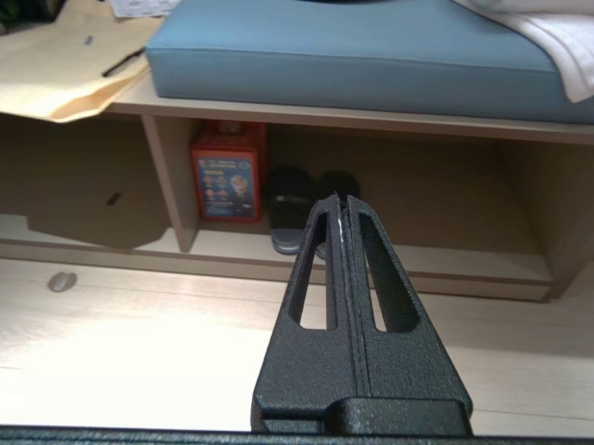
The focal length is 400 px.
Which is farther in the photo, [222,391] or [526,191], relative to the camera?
[526,191]

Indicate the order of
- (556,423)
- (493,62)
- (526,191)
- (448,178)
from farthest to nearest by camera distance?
(448,178), (526,191), (556,423), (493,62)

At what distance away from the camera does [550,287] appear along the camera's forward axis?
842mm

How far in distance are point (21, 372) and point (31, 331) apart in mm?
87

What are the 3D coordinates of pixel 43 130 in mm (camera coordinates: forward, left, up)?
(1180, 732, 268)

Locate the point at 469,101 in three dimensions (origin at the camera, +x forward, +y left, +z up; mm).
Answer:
(606, -263, 184)

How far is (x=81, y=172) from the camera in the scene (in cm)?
105.6

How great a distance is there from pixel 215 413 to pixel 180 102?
0.53m

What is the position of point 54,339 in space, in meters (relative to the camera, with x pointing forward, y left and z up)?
(0.811, 0.484, -0.235)

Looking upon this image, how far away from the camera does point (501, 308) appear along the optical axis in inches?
34.29

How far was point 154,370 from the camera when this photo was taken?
766 millimetres

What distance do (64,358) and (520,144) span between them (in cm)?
114.7

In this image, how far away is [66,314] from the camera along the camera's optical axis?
84.9cm

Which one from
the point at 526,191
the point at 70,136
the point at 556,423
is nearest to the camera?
the point at 556,423

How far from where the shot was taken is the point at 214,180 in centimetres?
86.3

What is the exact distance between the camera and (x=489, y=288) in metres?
0.86

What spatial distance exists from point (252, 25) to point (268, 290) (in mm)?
532

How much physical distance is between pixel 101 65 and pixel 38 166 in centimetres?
52.5

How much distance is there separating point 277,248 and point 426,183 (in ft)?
1.46

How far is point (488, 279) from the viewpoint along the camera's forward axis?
84.3 centimetres

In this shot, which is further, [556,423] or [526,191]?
[526,191]

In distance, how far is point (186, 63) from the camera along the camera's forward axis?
1.973 feet

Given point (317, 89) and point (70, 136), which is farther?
point (70, 136)
